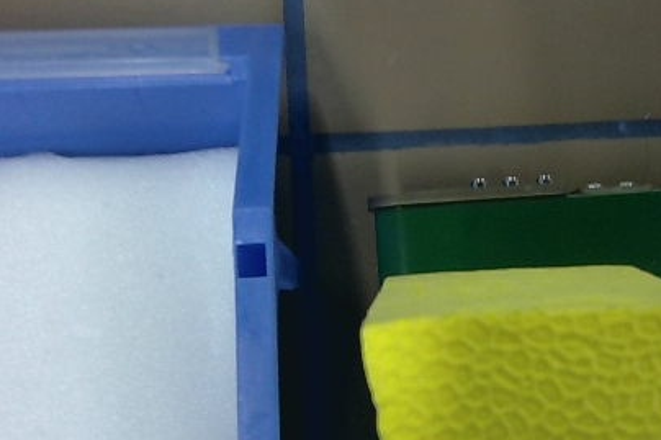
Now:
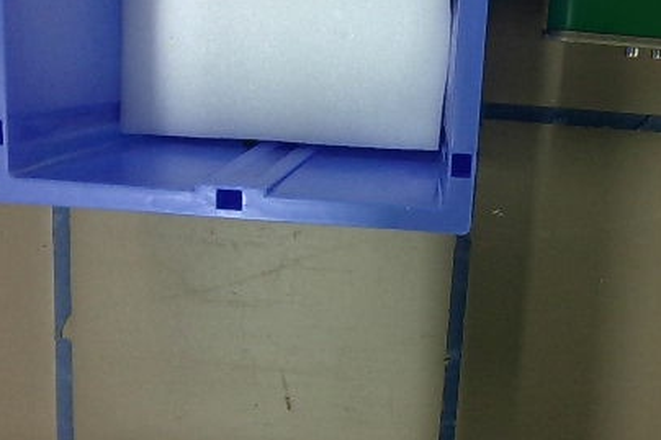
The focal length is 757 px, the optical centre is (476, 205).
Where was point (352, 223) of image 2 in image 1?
out of view
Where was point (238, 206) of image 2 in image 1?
out of view
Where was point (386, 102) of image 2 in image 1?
out of view
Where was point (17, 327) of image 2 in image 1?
out of view
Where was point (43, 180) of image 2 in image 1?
out of view
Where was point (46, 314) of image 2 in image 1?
out of view
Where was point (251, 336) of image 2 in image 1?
out of view
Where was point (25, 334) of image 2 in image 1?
out of view
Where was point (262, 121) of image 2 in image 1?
out of view
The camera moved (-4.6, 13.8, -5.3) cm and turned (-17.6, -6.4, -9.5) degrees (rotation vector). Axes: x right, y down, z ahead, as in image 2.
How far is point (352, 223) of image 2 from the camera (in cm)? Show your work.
In image 1: out of view, so can't triangulate
Depth ≈ 32.4 cm
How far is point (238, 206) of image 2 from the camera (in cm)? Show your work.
In image 1: out of view, so can't triangulate
Depth ≈ 31.8 cm
